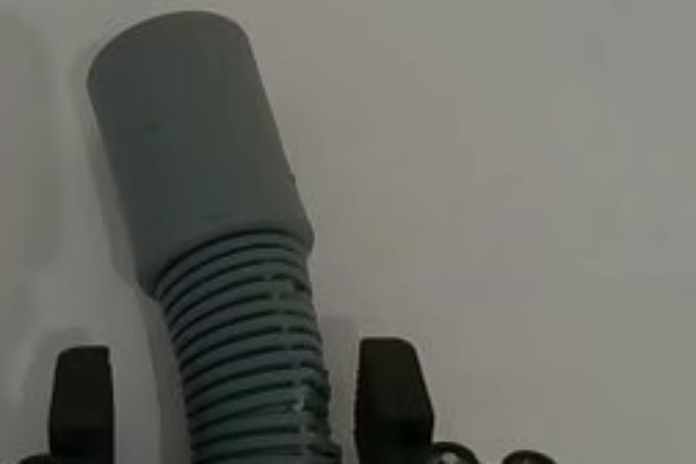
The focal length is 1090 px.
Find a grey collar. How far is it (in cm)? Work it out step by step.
Pixel: (191, 147)
Endpoints: (107, 170), (275, 124)
Size in pixels = sqrt((275 - 107)^2 + (170 - 124)^2) = 174 px
Real size ≈ 2.7 cm
Depth = focal length * real size / size in pixels = 1090 * 2.7 / 174 = 16.9 cm
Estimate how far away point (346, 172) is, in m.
0.172
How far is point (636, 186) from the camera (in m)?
0.177
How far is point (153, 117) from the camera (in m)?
0.163
